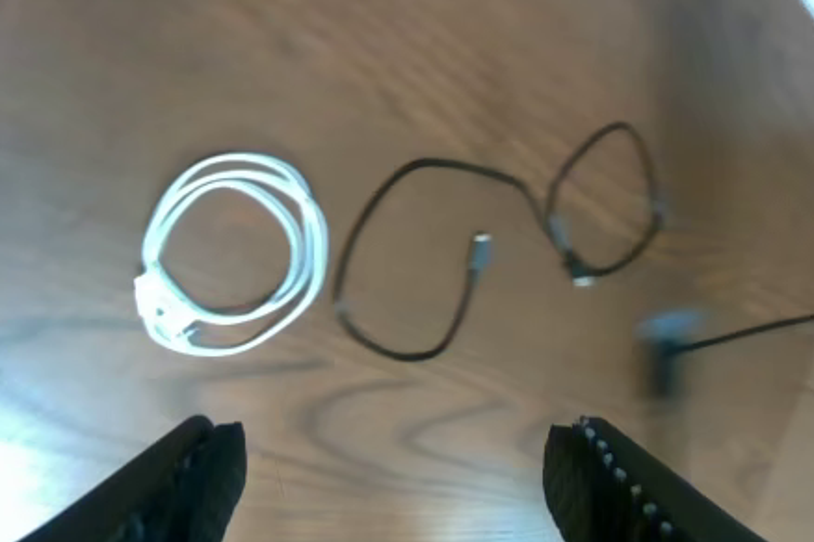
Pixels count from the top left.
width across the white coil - 4.6 inches
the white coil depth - 14.7 inches
